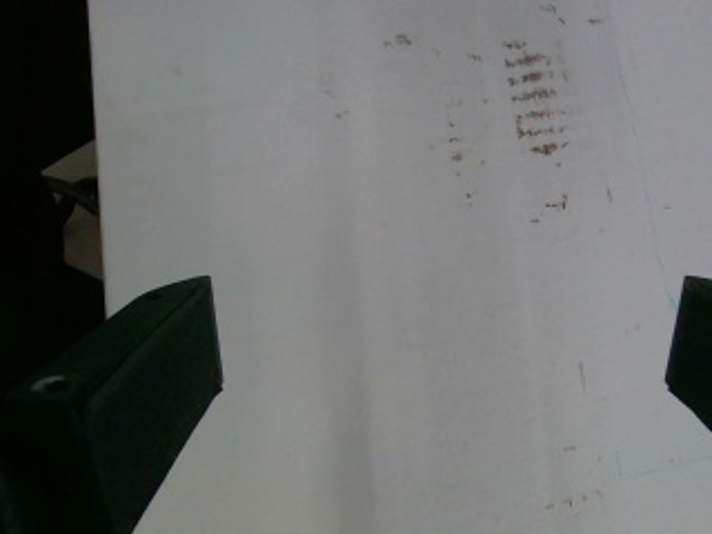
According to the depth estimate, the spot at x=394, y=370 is 250 millimetres from the camera.
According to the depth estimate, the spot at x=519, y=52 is 280 millimetres from the camera.
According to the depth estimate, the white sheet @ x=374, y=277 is 256 millimetres from the camera.
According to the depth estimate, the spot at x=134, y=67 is 259 millimetres from the camera.
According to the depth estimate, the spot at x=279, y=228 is 255 millimetres from the camera.
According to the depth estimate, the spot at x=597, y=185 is 274 millimetres from the camera.
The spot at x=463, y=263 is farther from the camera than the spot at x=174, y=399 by 180 millimetres.
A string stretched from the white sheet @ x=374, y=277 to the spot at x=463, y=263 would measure 50 millimetres.
